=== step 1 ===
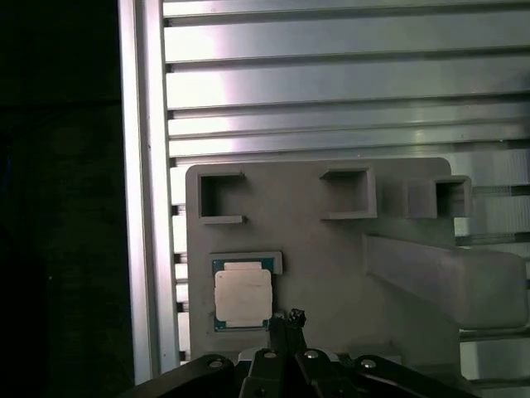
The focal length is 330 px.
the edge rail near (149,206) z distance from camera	0.27 meters
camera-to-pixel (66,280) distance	1.10 meters
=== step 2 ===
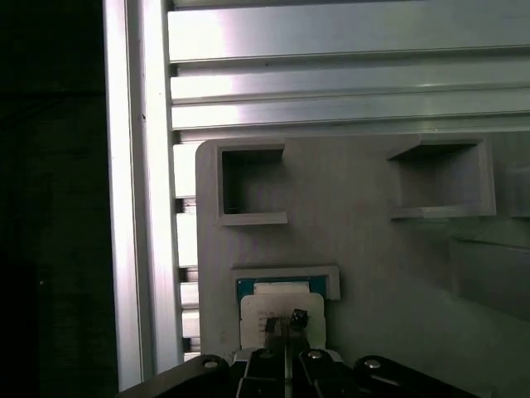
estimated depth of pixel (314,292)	0.17 meters
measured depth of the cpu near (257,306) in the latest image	0.17 meters
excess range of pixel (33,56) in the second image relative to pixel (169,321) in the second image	0.85 meters
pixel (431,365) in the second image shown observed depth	0.18 meters
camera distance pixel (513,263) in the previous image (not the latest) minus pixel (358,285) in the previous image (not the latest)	-0.14 meters
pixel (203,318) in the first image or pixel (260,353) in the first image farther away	pixel (203,318) in the first image
